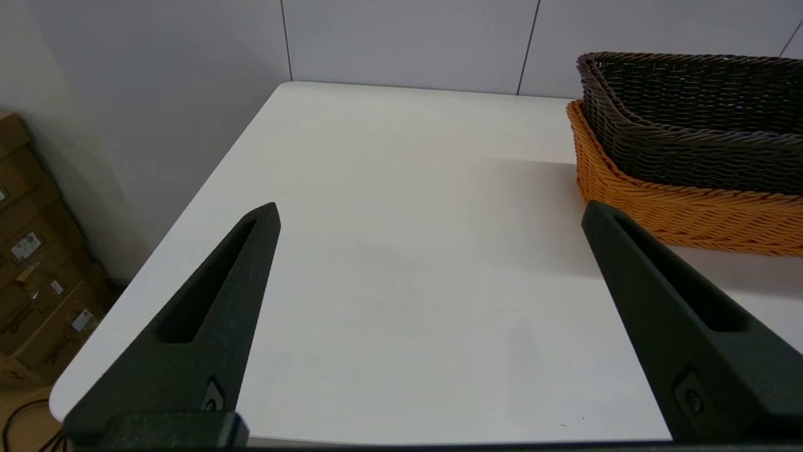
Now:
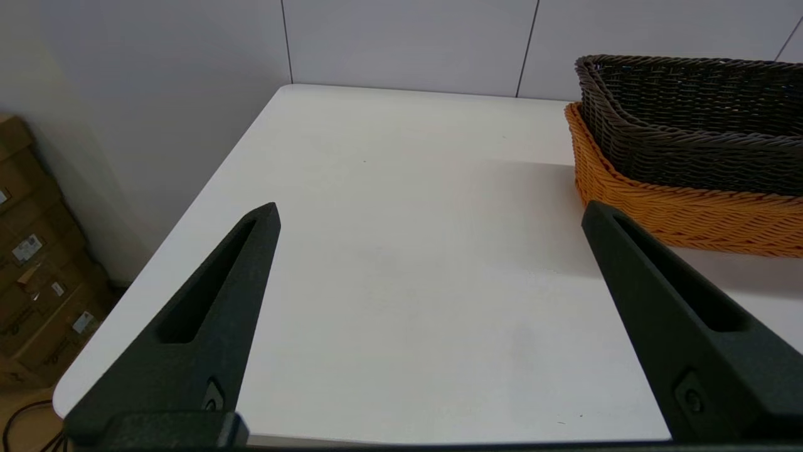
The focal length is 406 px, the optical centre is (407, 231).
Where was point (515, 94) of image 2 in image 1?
[516, 92]
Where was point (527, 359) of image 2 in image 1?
[529, 359]
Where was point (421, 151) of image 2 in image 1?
[422, 149]
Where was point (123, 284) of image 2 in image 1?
[122, 282]
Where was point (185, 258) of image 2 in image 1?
[184, 257]
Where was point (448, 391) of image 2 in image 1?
[449, 392]
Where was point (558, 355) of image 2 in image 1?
[560, 355]
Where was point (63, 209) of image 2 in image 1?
[62, 207]
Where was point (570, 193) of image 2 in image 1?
[572, 192]
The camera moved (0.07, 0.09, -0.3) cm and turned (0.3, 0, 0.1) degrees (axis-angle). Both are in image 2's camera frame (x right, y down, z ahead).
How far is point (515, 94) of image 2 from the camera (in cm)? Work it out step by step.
Same point in image 1: (516, 92)
Lens distortion: small
Corrected for the turn = (516, 92) rotated by (-0.3, 0, -0.1) degrees = (516, 94)
Disparity in x = 516 - 515 = 1 px, too small to triangulate
Depth by eye ≈ 71.0 cm
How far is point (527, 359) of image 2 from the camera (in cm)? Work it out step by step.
Same point in image 1: (529, 359)
Lens distortion: small
Corrected for the turn = (529, 359) rotated by (-0.3, 0, -0.1) degrees = (529, 361)
Disparity in x = 529 - 527 = 2 px, too small to triangulate
Depth by eye ≈ 31.7 cm
